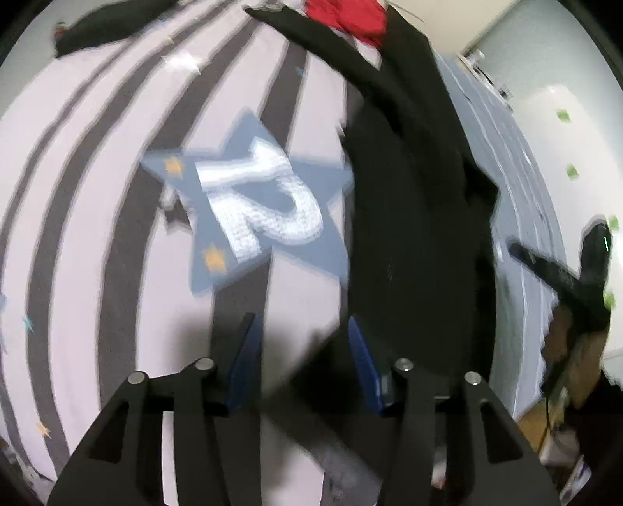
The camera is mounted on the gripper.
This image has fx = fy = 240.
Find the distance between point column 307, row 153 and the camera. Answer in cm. about 23.9 centimetres
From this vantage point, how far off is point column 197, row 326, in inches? about 6.3 inches
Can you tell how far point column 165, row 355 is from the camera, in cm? about 14.6 centimetres
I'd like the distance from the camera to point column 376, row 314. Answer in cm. about 20.7 centimetres
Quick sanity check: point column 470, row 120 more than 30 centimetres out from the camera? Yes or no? yes
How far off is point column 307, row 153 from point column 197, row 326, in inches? about 7.8 inches
